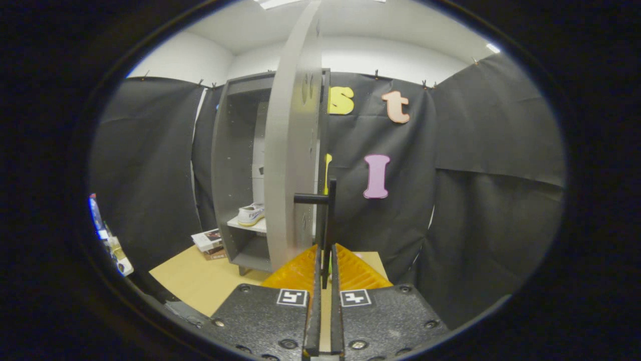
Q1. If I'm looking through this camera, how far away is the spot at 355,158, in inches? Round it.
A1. 18 in

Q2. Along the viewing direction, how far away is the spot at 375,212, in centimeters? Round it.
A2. 46 cm

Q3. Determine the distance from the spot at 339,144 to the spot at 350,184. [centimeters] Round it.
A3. 13 cm

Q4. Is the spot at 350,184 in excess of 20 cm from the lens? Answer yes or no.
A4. yes

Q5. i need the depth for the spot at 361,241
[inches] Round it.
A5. 18 in

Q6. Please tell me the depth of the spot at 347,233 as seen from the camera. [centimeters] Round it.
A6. 47 cm

